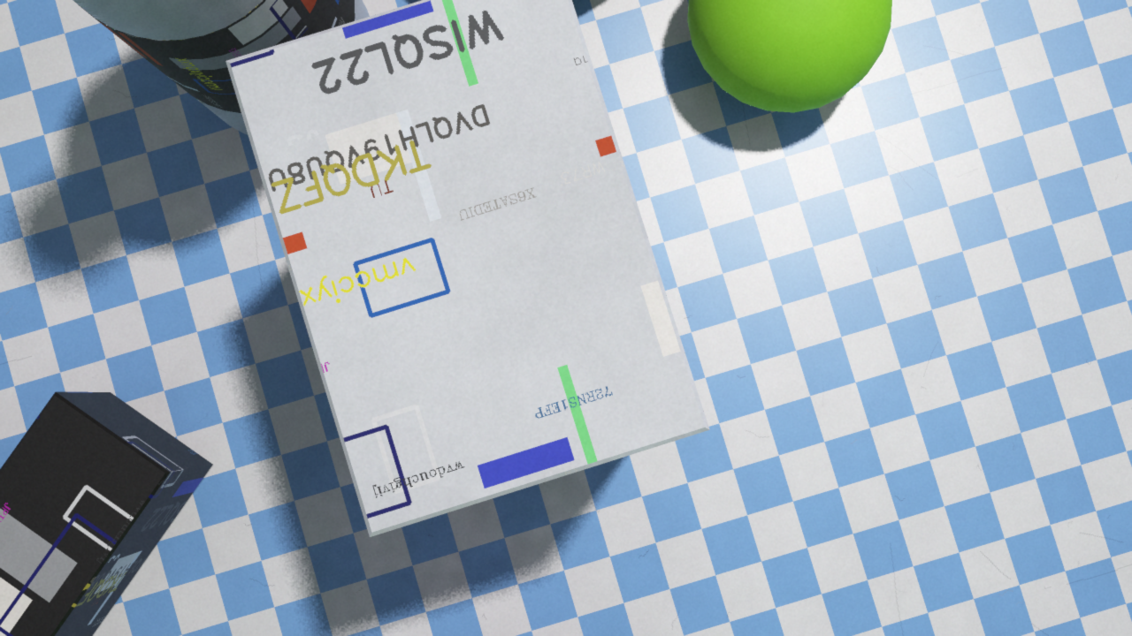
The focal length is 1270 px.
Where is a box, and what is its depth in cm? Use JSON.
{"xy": [464, 252], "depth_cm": 24.3}
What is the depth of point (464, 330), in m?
0.242
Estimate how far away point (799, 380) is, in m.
0.401
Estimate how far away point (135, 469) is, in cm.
35.6
